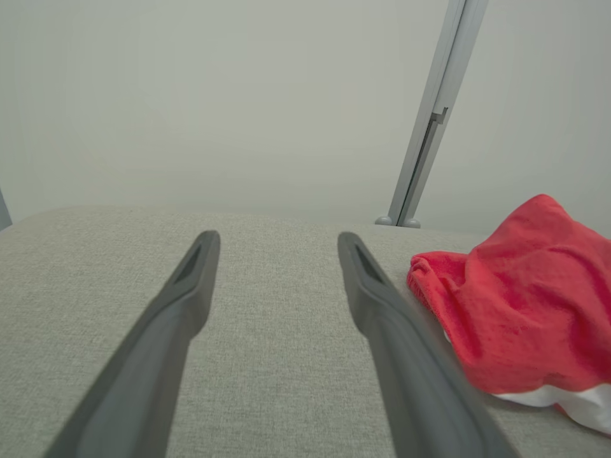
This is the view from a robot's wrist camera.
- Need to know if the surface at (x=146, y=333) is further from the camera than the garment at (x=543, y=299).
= No
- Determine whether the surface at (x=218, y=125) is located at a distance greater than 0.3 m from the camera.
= Yes
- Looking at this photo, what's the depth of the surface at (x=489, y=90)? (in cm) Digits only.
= 62.7
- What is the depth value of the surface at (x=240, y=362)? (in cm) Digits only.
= 22.6
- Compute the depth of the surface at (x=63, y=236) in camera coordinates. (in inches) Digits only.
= 13.5
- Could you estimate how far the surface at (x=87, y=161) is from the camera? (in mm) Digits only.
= 676
